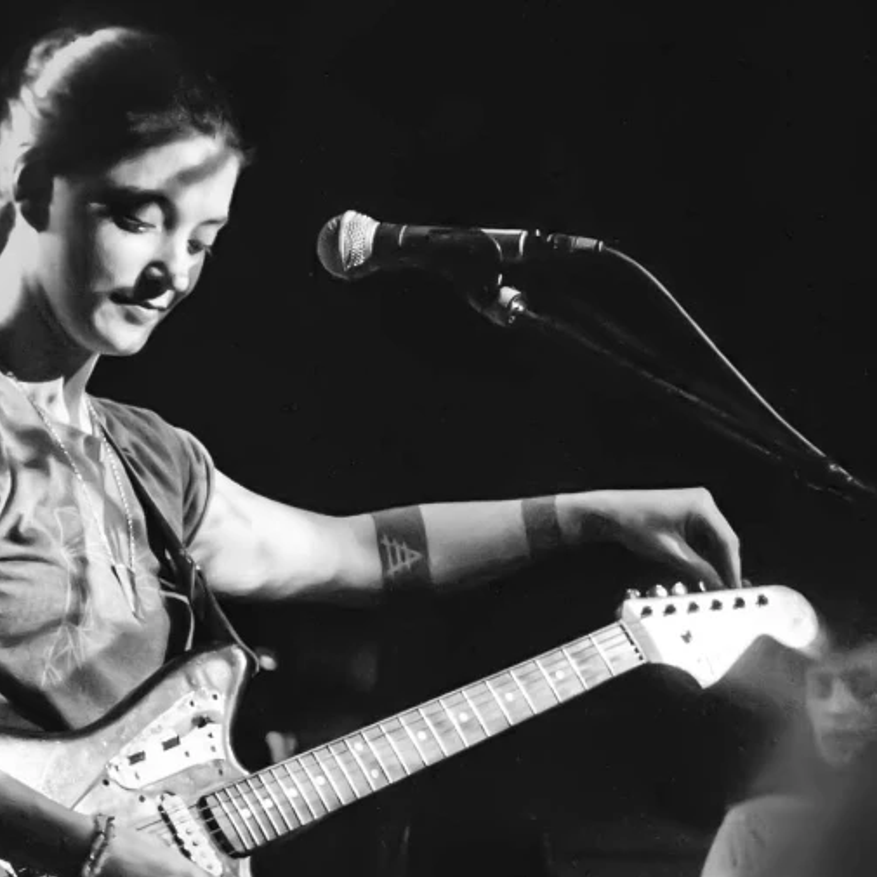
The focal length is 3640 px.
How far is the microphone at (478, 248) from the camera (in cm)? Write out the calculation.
Edges: (315, 244), (604, 244)
Actual size across the view ~ 22.1 cm
Size in pixels = 604 - 315 = 289 px
Distance = focal length * actual size / size in pixels = 3640 * 22.1 / 289 = 278.4 cm
